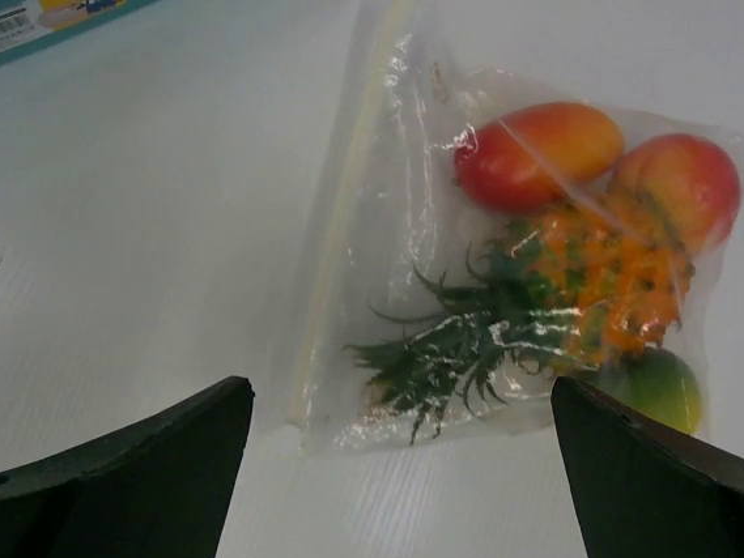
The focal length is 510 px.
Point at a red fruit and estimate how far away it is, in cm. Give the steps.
Pixel: (501, 170)
Edges: (464, 191), (610, 118)
Size in pixels = √((610 - 464)² + (191 - 118)²) = 163 px
Physical size ≈ 10.1 cm
Depth = focal length × physical size / size in pixels = 510 × 10.1 / 163 = 31.6 cm
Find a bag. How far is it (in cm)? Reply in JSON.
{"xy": [515, 234], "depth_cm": 30.2}
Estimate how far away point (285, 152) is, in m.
0.30
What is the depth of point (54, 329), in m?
0.26
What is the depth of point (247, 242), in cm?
29.1
